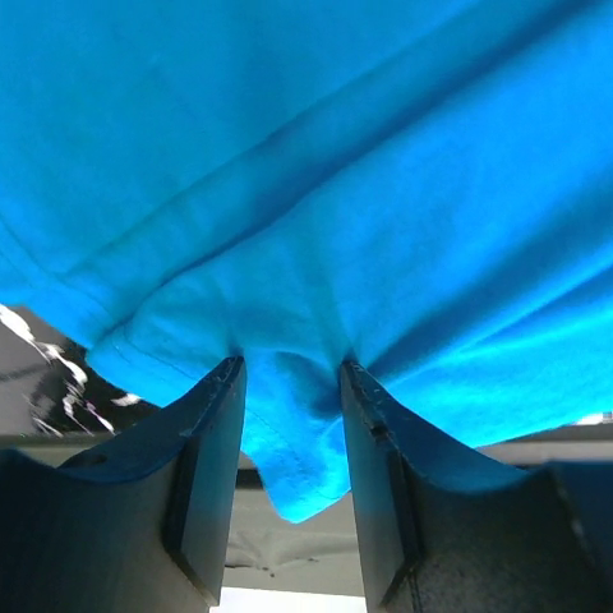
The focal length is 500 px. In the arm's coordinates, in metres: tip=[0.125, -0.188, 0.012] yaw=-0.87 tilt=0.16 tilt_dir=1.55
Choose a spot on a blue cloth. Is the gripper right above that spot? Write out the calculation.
Blue cloth: at (447, 192)
Spot straight below the gripper: (292, 371)
Gap right in the image ≈ 0.034 m
Gap up in the image ≈ 0.059 m
Image right, in the arm's axes = (cos(yaw), sin(yaw)) = (cos(-0.87), sin(-0.87)) = (0.645, -0.764)
Image up, in the arm's axes = (-sin(yaw), cos(yaw)) = (0.764, 0.645)
Move = gap right × image right + gap up × image up = 0.034 × (0.645, -0.764) + 0.059 × (0.764, 0.645) = (0.067, 0.012) m
Goal = tip + move = (0.125, -0.188) + (0.067, 0.012) = (0.192, -0.176) m
Length of the move = √(0.067² + 0.012²) = 0.068 m
Lined up (within 0.02 m)? 0.068 ≥ 0.02, so no
